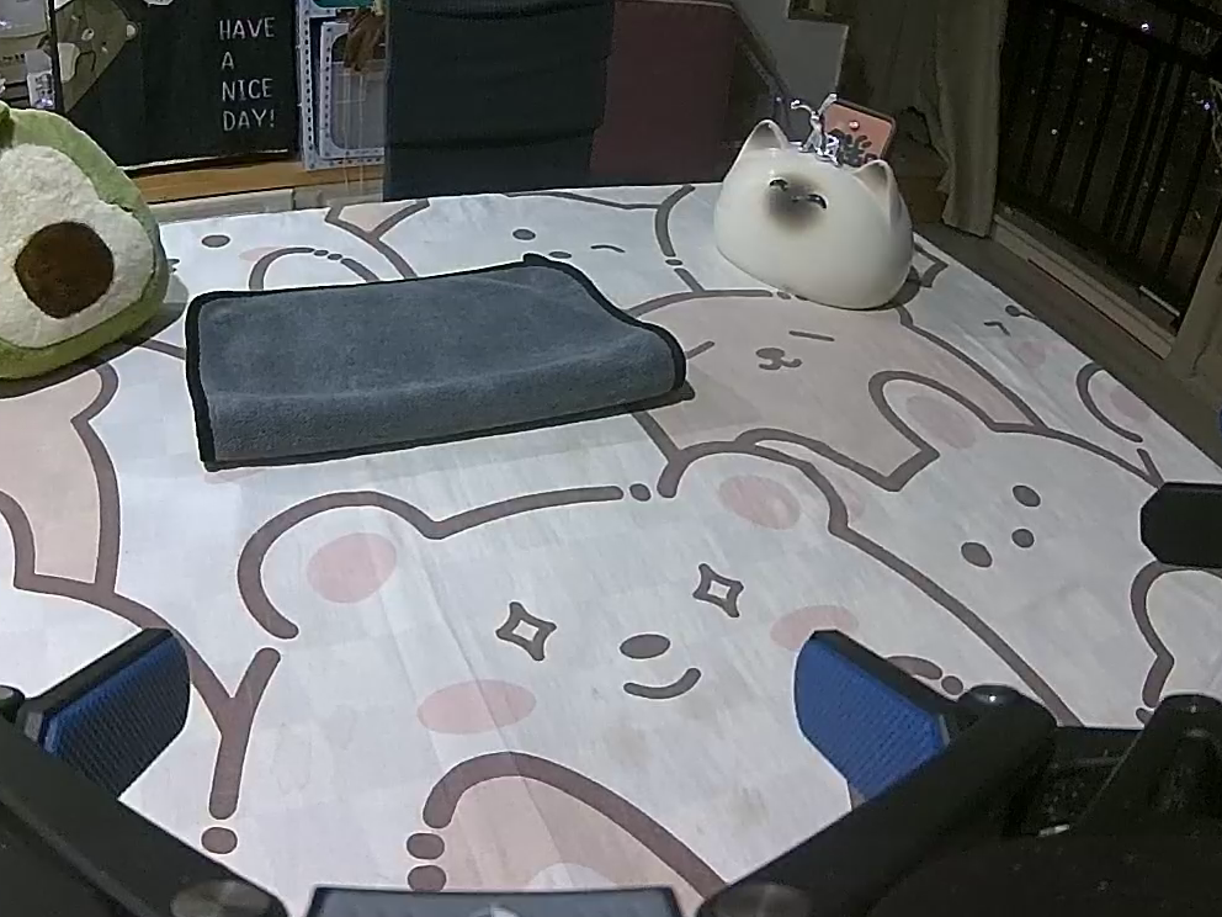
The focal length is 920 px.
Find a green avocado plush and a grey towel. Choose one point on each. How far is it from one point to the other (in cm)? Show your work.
Green avocado plush: pixel (32, 255), depth ~ 52.8 cm
Grey towel: pixel (312, 372), depth ~ 56.1 cm
Difference across the image ~ 19.6 cm
Depth difference = 56.1 - 52.8 = 3.3 cm
Straight-line distance = sqrt(difference across the image**2 + depth difference**2) = sqrt(19.6**2 + 3.3**2) = 19.9 cm
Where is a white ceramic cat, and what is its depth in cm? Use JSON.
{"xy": [812, 228], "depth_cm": 68.5}
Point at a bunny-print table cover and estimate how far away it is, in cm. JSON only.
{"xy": [490, 662], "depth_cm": 40.3}
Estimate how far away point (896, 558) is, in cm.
47.1
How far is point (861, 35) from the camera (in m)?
2.836
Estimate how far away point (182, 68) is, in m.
2.067
